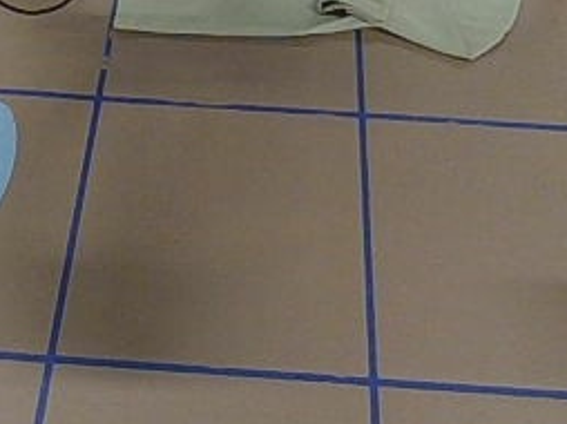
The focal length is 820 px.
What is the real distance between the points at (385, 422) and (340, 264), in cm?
20.8
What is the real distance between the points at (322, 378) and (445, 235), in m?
0.267
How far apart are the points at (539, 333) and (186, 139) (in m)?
0.538
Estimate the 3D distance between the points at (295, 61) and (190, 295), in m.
0.428
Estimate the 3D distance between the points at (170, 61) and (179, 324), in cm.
43.3
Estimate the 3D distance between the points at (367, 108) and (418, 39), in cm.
16.2
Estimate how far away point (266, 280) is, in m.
1.083
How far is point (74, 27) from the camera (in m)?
1.338
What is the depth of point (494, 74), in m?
1.285
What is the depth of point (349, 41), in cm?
131.6
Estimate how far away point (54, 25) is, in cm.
133.8
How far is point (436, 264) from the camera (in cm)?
109.6
